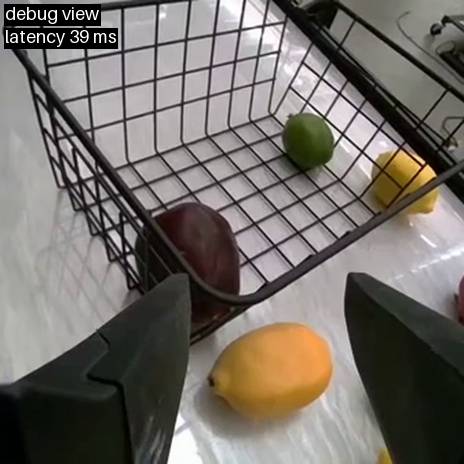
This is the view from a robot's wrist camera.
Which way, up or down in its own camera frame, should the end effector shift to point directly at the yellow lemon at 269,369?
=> down
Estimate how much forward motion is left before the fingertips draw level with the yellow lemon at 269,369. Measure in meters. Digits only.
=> 0.116
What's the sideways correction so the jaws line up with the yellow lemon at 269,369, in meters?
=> 0.015 right
